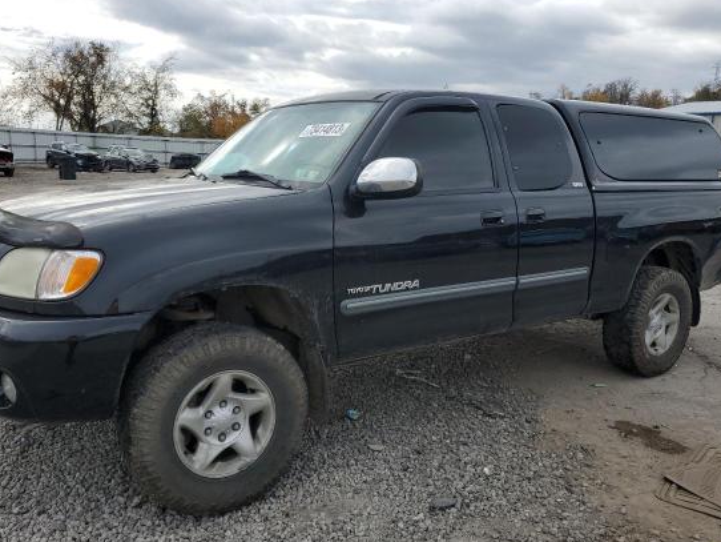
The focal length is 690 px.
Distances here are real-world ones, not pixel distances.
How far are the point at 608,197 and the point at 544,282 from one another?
80 centimetres

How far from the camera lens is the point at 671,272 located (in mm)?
4890

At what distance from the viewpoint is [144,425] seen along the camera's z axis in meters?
2.74

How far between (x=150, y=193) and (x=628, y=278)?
3122 millimetres

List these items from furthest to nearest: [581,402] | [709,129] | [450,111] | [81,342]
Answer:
1. [709,129]
2. [581,402]
3. [450,111]
4. [81,342]

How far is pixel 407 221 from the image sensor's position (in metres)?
3.42

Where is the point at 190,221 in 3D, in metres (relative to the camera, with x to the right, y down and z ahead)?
(-0.70, -0.20, 2.86)

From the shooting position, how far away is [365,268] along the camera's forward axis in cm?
329

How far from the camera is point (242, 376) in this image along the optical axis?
295 cm

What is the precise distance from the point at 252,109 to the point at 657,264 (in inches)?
2786

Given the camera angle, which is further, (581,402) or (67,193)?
(581,402)

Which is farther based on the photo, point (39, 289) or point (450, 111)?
point (450, 111)

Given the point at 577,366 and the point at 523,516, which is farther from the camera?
the point at 577,366

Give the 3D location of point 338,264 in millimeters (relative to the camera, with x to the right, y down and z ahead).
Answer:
(-102, -31, 3203)

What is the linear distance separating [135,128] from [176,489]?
62.7 m

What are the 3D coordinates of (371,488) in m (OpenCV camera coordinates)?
(0.05, 1.04, 3.28)

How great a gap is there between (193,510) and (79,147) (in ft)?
125

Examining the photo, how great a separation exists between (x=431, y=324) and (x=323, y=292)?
0.70 meters

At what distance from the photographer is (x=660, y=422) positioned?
167 inches

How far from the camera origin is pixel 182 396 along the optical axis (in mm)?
2795

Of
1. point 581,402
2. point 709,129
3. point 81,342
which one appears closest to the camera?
point 81,342

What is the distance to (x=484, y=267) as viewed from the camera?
12.3ft

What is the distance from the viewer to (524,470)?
3494 mm
